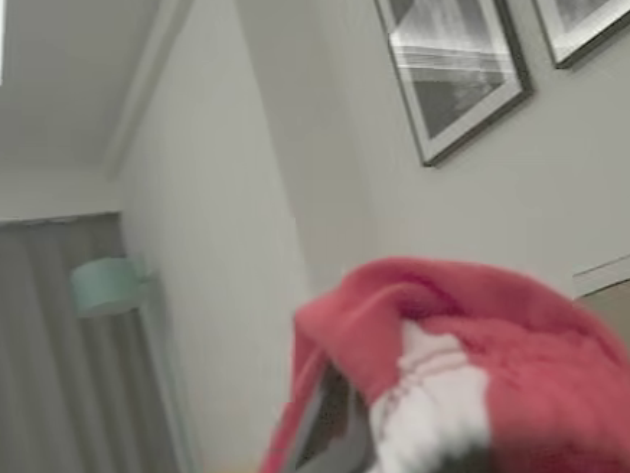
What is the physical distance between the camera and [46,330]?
3542mm

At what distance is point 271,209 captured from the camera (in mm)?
2121

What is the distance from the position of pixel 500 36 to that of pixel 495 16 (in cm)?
4.8

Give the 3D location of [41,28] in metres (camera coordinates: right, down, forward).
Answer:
(-0.955, -0.727, 2.655)

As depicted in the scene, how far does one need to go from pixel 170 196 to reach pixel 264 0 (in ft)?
3.491

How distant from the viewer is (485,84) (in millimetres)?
1604

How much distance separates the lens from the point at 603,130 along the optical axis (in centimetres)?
136.8

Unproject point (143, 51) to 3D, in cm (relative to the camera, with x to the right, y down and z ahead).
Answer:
(-64.8, -70.4, 285.6)

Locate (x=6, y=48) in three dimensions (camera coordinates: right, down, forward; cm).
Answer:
(-110.9, -67.6, 273.7)

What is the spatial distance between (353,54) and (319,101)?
171 mm

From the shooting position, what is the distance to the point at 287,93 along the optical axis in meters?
2.136

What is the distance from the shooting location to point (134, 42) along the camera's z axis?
2.855 meters

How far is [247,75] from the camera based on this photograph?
2150 millimetres

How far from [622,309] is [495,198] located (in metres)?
0.651

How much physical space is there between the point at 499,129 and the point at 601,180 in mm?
316

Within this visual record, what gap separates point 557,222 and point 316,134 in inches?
33.86

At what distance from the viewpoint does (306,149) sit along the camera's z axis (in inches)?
82.65

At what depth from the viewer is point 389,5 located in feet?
6.202
